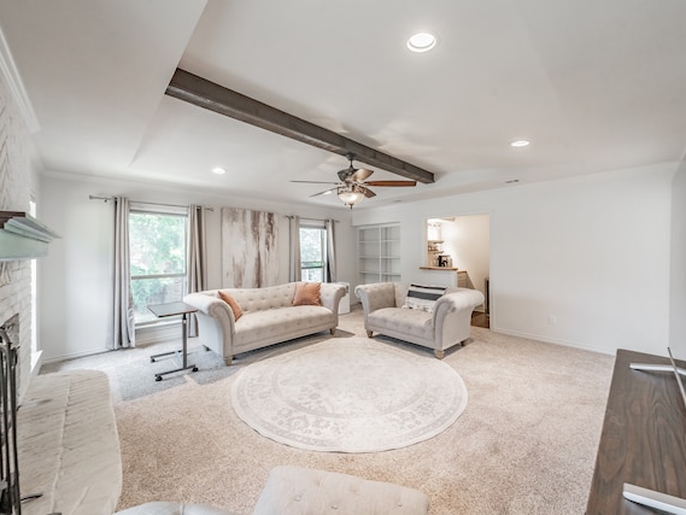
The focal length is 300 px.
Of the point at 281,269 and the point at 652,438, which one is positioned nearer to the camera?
the point at 652,438

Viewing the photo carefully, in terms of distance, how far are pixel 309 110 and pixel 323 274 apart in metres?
4.76

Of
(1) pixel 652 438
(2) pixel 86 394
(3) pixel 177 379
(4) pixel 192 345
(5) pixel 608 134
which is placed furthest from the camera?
(4) pixel 192 345

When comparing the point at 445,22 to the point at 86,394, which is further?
the point at 86,394

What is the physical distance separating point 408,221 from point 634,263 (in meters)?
3.45

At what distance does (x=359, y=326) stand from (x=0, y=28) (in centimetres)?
492

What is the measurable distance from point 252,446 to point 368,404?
1011mm

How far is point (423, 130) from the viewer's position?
2743 millimetres

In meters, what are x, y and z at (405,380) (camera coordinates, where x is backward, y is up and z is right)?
(-3.09, -1.29, 0.65)

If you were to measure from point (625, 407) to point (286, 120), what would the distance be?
2.63m

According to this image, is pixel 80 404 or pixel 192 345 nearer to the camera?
pixel 80 404

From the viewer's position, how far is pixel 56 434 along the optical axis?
1.73 meters

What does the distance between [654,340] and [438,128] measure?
3661 millimetres

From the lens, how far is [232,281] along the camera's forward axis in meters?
5.25

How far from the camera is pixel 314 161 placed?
11.7ft

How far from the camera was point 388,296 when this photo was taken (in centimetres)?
492

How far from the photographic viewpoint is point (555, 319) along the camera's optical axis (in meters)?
4.19

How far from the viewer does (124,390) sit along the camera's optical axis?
295 centimetres

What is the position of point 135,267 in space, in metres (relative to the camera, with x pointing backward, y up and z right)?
(-4.39, -0.15, -3.07)

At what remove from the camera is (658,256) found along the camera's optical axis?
344cm

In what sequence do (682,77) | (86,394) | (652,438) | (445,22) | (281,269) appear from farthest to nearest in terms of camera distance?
(281,269) → (86,394) → (682,77) → (445,22) → (652,438)

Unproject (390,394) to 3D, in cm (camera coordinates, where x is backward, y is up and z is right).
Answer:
(-279, -130, 44)

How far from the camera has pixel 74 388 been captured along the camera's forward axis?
89.1 inches
